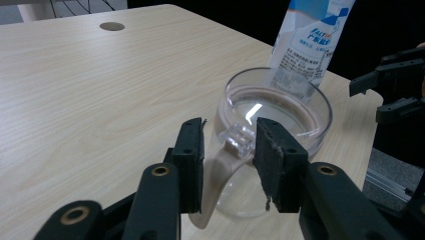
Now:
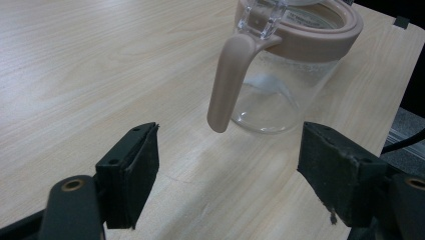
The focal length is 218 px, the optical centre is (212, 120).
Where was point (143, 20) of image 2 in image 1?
[129, 90]
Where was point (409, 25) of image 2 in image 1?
[367, 90]
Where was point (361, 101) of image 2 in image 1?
hidden
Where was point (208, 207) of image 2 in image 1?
out of view
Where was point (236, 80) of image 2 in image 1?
[214, 194]
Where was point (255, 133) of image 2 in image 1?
[234, 218]
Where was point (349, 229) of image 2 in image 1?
out of view
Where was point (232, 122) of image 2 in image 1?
[212, 206]
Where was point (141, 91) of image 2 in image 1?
[124, 174]
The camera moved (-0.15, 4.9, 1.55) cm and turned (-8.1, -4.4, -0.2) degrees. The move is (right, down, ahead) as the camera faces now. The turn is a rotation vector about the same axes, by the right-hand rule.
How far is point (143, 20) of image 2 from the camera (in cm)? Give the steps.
In image 1: (129, 90)
Lens distortion: small
Corrected for the turn = (129, 90) rotated by (8.1, 4.4, 0.2) degrees = (146, 59)
Disparity in y = 59 - 20 = 39 px
Pixels from centre = 59 - 120 = -61 px
Depth = (focal length * move down - pixels from centre * move ahead) / disparity = (218 * 4.9 - (-61) * 1.55) / 39 = (1068.2 - (-94.55)) / 39 = 1162.75 / 39 = 29.8 cm
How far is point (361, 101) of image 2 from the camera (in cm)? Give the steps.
In image 1: hidden, so can't triangulate
Depth ~ 23.1 cm
